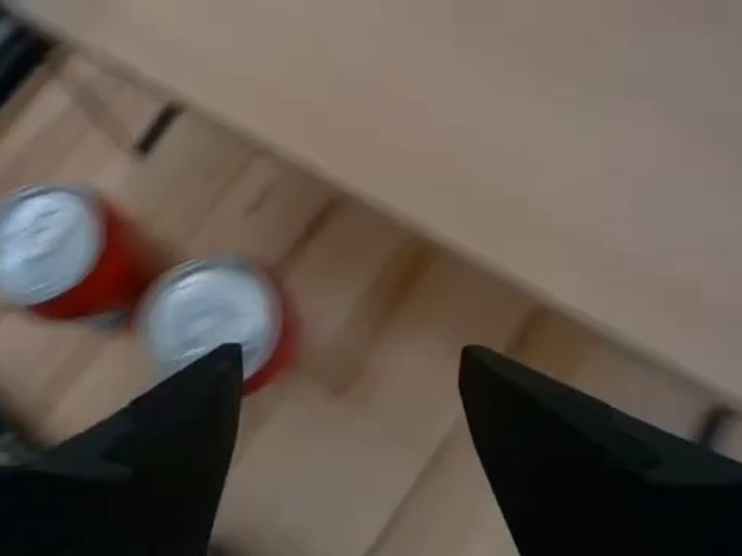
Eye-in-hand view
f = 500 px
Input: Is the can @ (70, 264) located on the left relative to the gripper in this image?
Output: Yes.
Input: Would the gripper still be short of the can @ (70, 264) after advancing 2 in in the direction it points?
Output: Yes.
